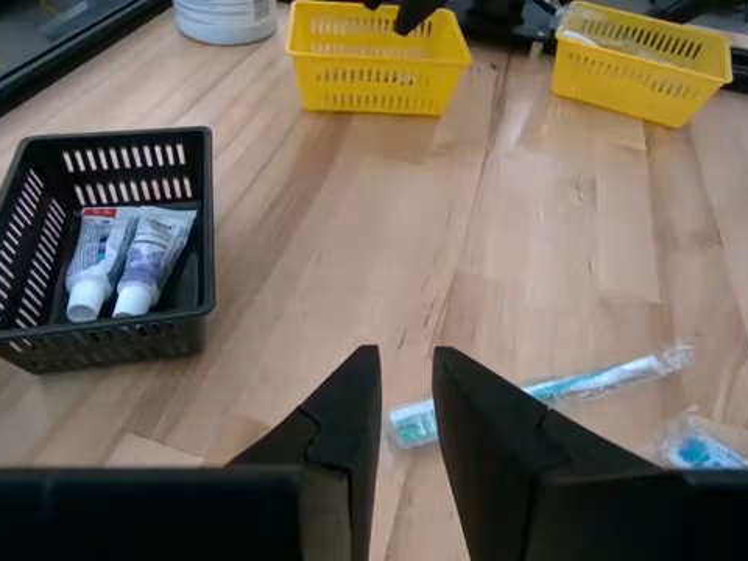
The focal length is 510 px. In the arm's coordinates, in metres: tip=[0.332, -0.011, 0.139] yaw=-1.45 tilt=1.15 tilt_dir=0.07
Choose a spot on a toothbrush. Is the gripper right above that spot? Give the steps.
Toothbrush: pixel (592, 377)
Spot straight below the gripper: below the image
Gap right in the image ~ 0.132 m
Gap up in the image ~ 0.101 m
Image right, in the arm's axes = (cos(yaw), sin(yaw)) = (cos(-1.45), sin(-1.45)) = (0.121, -0.993)
Image up, in the arm's axes = (-sin(yaw), cos(yaw)) = (0.993, 0.121)
Move = gap right * image right + gap up * image up = 0.132 * (0.121, -0.993) + 0.101 * (0.993, 0.121) = (0.116, -0.119) m
Target = tip + move = (0.332, -0.011) + (0.116, -0.119) = (0.448, -0.130) m
Length of the move = sqrt(0.116**2 + (-0.119)**2) = 0.166 m
Lined up (within 0.02 m)? 0.166 >= 0.02, so no
